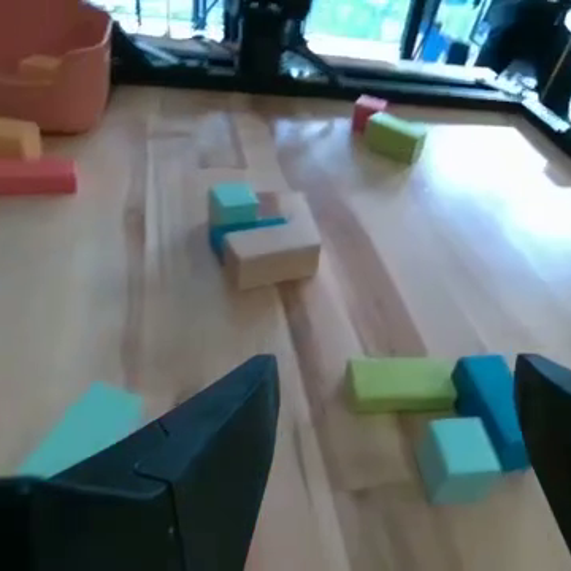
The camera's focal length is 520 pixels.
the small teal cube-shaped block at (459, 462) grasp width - 3.7 centimetres
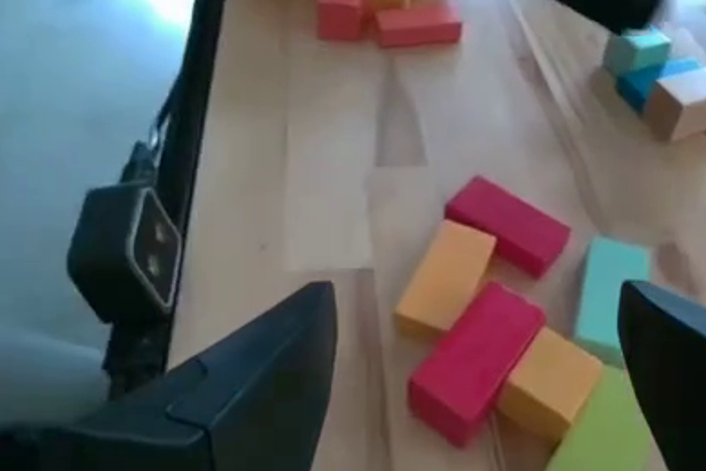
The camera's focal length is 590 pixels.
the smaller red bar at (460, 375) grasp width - 3.0 centimetres
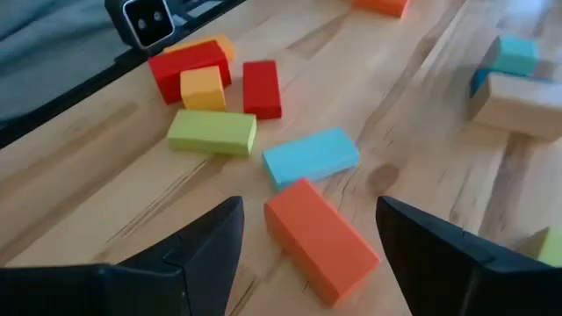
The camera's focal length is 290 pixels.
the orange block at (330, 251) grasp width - 3.5 centimetres
